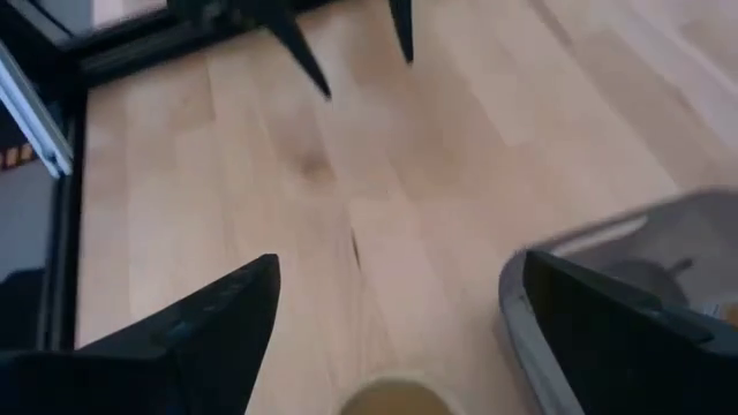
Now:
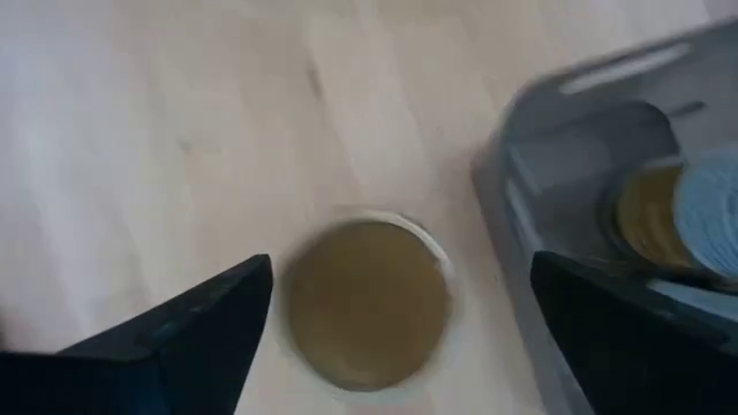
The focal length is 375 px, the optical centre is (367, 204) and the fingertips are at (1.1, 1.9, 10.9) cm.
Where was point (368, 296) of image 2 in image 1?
out of view
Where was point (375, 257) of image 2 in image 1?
out of view
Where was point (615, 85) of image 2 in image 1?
[596, 249]
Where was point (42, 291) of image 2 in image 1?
out of view
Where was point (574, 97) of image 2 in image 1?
[571, 258]
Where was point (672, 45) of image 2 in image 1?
[638, 217]
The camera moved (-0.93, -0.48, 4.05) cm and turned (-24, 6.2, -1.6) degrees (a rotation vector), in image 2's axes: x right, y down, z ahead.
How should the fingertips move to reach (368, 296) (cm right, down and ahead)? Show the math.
In image 1: out of view, so can't triangulate
Depth ≈ 22.1 cm
Right of the camera = (x − centre x) × depth ÷ focal length = (368 − 367) × 22.1 ÷ 375 = 0.1 cm
Down from the camera = (y − centre y) × depth ÷ focal length = (296 − 204) × 22.1 ÷ 375 = 5.4 cm
Offset = (right, down, depth) − fingertips = (0.1, 5.4, 22.1) − (1.1, 1.9, 10.9) = (-1.0, 3.5, 11.2) cm
Between the fingers? no
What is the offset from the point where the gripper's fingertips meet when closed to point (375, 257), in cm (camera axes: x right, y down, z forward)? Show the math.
In image 1: out of view, so can't triangulate
Depth ≈ 22.2 cm
Right of the camera = (x − centre x) × depth ÷ focal length = (375 − 367) × 22.2 ÷ 375 = 0.5 cm
Down from the camera = (y − centre y) × depth ÷ focal length = (257 − 204) × 22.2 ÷ 375 = 3.1 cm
Offset = (right, down, depth) − fingertips = (0.5, 3.1, 22.2) − (1.1, 1.9, 10.9) = (-0.6, 1.2, 11.3) cm
Between the fingers? no
